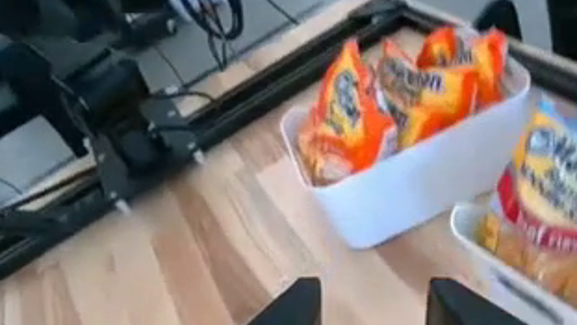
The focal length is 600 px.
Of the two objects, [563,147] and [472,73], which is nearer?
[563,147]

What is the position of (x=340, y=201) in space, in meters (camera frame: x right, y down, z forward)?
(0.042, 0.031, 0.471)

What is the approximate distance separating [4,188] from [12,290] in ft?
1.092

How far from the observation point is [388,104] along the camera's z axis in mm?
504

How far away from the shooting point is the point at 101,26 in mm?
537

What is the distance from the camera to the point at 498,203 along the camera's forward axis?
0.363m

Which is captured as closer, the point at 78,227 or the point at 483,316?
the point at 483,316

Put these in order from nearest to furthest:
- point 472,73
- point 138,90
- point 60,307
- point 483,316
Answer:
point 483,316 < point 472,73 < point 60,307 < point 138,90

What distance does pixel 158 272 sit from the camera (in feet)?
1.998

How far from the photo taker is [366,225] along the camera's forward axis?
1.605ft

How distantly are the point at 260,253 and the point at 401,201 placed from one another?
154mm

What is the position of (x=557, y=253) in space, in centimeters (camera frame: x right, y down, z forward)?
(14.5, 4.9, 31.2)

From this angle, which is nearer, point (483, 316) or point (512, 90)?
point (483, 316)

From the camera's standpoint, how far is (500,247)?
34.9cm

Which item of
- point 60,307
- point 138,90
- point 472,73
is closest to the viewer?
point 472,73

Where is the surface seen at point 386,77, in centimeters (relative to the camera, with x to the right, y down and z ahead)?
(8.5, -7.3, 51.8)

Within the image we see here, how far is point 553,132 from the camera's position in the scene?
35.6 centimetres

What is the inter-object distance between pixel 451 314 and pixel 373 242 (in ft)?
1.393

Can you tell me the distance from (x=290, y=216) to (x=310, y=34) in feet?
1.188

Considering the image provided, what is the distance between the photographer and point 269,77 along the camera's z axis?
80.0 cm

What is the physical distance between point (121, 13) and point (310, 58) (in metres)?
0.326

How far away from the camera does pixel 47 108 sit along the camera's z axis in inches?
40.64

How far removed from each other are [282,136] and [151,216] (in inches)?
6.98
